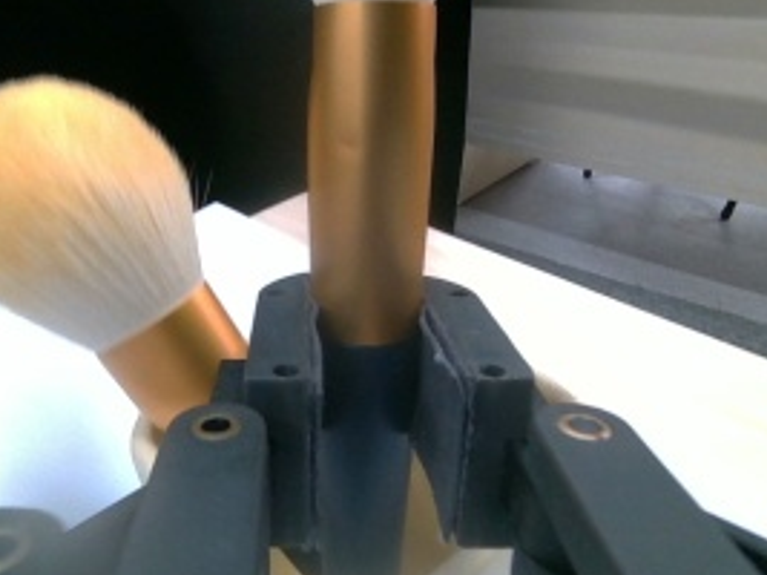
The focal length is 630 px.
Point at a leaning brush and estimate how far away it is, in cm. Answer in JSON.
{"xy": [73, 234], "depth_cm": 10.7}
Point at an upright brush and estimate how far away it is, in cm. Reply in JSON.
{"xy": [366, 162], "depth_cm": 6.9}
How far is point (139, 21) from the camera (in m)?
0.676
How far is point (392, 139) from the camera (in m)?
0.069
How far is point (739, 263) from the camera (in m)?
1.409
